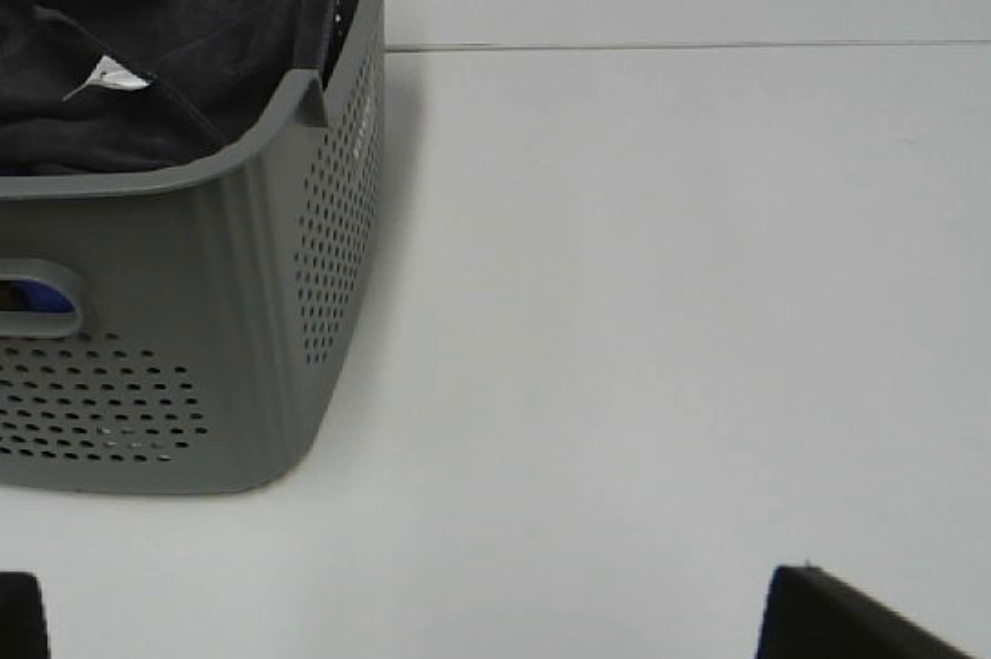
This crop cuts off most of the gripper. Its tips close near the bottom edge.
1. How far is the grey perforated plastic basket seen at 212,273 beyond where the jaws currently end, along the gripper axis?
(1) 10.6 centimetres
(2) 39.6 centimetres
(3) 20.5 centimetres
3
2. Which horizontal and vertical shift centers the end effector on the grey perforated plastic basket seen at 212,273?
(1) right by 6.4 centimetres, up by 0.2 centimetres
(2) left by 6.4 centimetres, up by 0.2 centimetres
2
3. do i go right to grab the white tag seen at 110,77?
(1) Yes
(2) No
2
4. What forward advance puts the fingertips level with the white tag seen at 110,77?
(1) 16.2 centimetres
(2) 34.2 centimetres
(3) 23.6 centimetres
2
